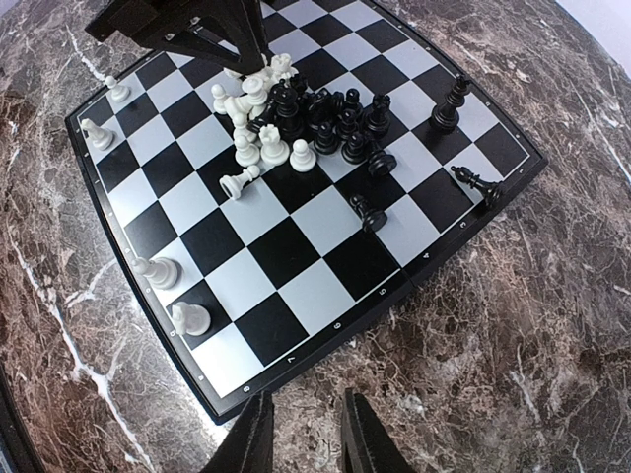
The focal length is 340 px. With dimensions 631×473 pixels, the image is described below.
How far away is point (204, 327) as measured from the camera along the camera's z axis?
182mm

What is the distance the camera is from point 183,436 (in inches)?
7.34

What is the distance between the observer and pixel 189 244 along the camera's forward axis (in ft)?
0.653

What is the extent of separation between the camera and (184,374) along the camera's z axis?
0.593ft

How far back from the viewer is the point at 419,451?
175 mm

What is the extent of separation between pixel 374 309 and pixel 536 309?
0.391 feet

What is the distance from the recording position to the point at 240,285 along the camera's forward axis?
19.1cm

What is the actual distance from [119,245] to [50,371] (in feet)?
0.418

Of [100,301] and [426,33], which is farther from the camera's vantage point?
[426,33]

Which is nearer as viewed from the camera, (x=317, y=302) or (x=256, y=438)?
(x=256, y=438)

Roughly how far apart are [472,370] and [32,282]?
34.2 centimetres

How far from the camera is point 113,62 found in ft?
0.879

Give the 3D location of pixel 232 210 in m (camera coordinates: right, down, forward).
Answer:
(-0.045, -0.016, 0.202)

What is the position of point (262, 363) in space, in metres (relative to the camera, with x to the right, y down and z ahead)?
(-0.024, 0.071, 0.180)

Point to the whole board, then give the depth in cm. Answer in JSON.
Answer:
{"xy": [297, 257], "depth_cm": 19.3}

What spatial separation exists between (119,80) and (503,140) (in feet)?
1.011

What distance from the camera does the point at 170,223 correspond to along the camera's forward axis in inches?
8.00
